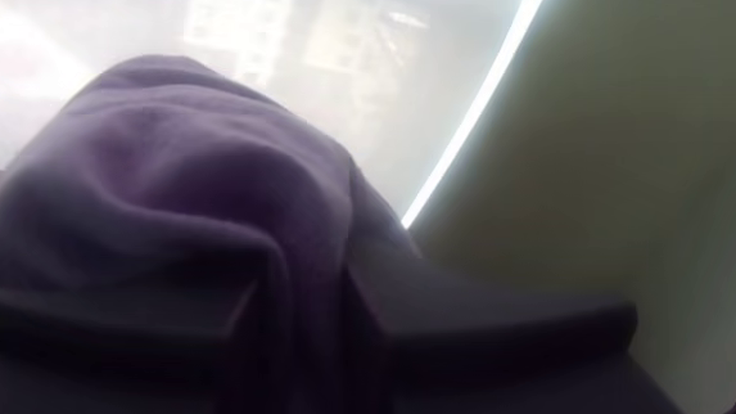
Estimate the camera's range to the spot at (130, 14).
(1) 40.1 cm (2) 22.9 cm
1
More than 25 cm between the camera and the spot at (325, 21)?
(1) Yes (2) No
1
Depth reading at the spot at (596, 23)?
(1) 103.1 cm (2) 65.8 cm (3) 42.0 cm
3
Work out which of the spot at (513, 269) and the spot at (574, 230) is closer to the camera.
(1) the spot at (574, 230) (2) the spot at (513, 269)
1
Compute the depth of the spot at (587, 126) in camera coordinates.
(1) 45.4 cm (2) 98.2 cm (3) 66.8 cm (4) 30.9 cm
1
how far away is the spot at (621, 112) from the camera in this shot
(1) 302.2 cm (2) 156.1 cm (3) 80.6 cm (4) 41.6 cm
4
